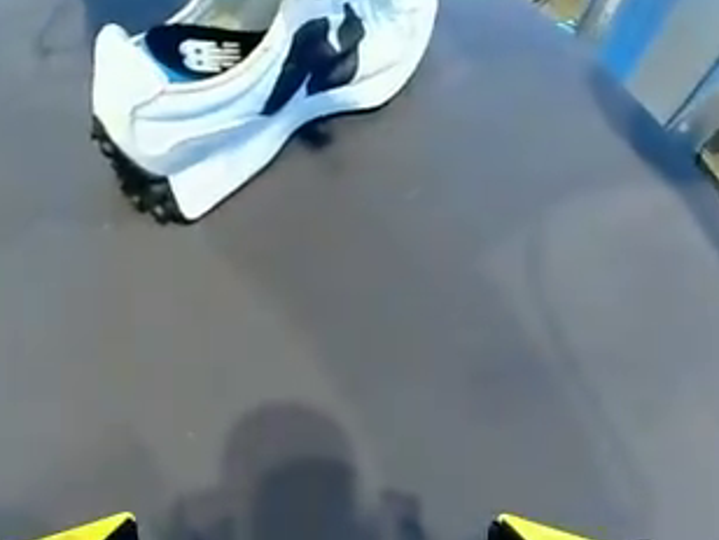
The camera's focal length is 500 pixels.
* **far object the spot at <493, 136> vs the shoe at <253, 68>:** the spot at <493, 136>
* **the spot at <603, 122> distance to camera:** 38.2 cm
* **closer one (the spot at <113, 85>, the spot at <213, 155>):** the spot at <113, 85>
